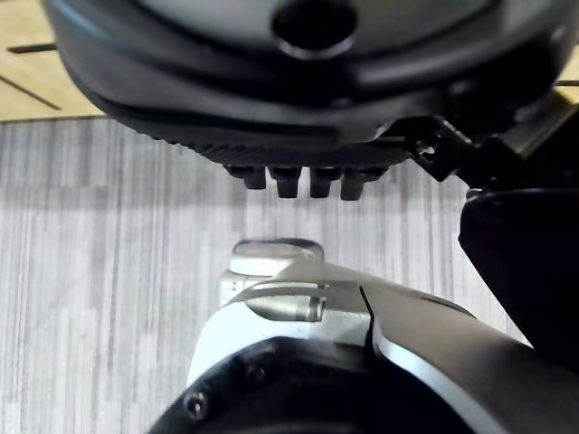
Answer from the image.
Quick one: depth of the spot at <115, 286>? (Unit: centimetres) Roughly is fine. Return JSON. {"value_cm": 63}
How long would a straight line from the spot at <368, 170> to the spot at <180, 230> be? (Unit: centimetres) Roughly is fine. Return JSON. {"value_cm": 61}
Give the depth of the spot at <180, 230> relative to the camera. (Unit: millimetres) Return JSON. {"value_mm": 621}
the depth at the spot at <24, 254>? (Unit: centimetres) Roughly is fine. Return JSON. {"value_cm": 64}
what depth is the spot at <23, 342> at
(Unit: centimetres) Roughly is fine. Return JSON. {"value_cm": 64}
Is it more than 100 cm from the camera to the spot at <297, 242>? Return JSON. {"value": false}
